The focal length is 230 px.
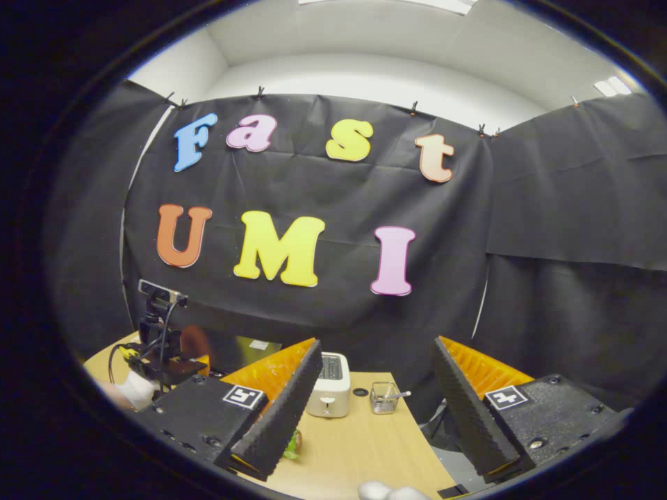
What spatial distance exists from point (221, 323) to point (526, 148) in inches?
60.36

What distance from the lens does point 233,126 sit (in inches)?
32.39

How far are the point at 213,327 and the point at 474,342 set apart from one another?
1.15 meters

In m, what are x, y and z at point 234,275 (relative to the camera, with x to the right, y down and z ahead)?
(-0.399, 0.110, 0.820)

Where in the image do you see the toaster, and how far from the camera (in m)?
[329, 393], 0.439 m

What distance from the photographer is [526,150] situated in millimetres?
568

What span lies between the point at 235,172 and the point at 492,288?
1.24 m

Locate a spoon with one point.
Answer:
[403,395]

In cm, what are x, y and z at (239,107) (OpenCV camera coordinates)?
(-52.1, -80.6, 82.6)

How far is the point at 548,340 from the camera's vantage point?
15.10 inches

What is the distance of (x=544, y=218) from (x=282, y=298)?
1022 millimetres

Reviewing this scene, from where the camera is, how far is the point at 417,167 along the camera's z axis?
864mm

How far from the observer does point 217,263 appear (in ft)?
2.67

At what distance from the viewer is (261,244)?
84.3cm

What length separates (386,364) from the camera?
81.3cm

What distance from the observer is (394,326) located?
32.35 inches
